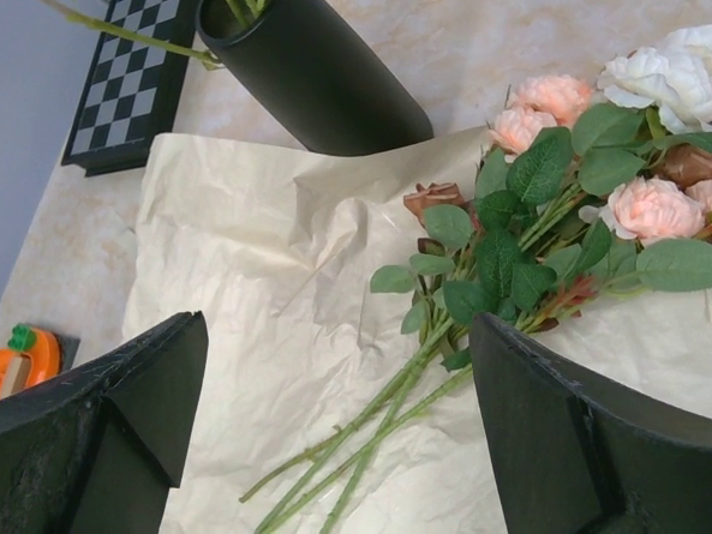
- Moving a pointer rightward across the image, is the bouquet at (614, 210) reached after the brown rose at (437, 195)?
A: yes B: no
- A
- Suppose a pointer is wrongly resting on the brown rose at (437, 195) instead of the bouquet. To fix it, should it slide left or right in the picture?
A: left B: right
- B
